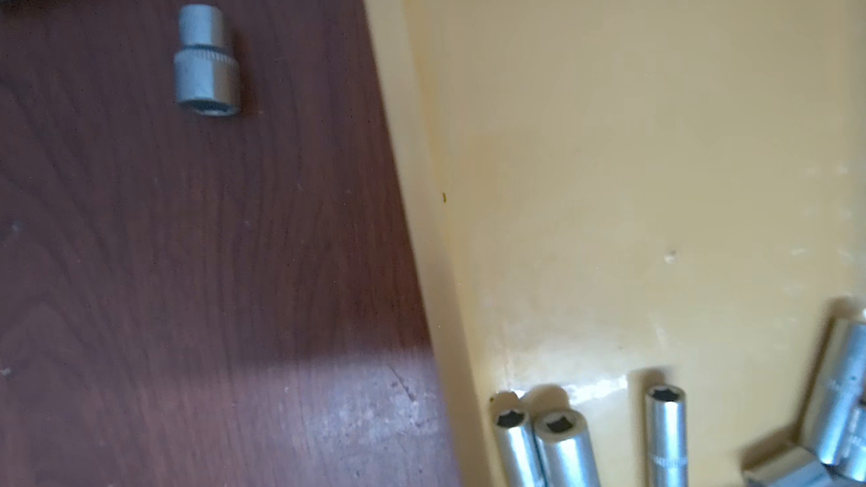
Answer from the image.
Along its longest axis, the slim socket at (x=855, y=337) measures 0.045 m.
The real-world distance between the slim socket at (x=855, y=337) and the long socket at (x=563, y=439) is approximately 0.104 m.
